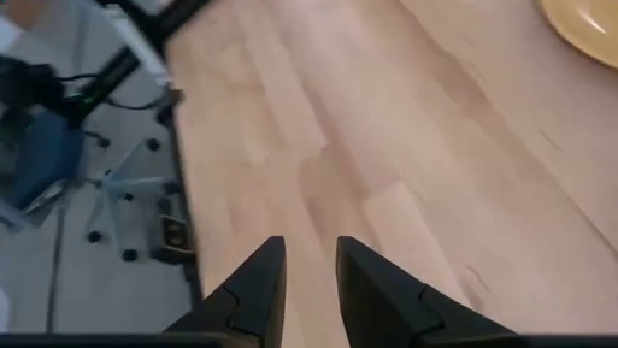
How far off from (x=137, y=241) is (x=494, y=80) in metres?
2.022

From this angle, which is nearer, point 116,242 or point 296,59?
point 296,59

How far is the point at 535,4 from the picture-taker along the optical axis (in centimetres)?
36.0

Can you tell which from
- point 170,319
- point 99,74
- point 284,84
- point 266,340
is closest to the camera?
point 266,340

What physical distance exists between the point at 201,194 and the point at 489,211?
0.327 m

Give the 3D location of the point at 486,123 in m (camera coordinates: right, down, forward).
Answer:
(0.147, -0.042, 0.339)

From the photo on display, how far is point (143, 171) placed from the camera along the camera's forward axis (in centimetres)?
218.9

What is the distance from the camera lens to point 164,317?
168.5 centimetres

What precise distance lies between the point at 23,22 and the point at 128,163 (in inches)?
146.22

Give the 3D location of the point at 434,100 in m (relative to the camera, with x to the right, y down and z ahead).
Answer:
(0.115, -0.068, 0.373)

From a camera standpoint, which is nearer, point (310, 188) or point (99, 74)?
point (310, 188)

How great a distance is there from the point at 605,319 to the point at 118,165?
229.3cm

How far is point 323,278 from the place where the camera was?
355mm

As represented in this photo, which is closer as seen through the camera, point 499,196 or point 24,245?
point 499,196

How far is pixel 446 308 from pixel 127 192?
230.9 cm

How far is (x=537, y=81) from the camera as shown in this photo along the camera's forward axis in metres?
0.331

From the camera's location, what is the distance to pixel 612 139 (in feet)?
0.947

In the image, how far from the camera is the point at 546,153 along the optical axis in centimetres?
30.6

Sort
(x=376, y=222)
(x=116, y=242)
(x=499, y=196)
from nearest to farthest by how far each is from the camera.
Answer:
(x=499, y=196) < (x=376, y=222) < (x=116, y=242)

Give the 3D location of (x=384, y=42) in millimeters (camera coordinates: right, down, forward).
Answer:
(81, -142, 433)

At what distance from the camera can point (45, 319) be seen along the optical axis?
7.079 ft

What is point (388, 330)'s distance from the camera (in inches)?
2.89

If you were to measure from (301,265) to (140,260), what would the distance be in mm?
1813
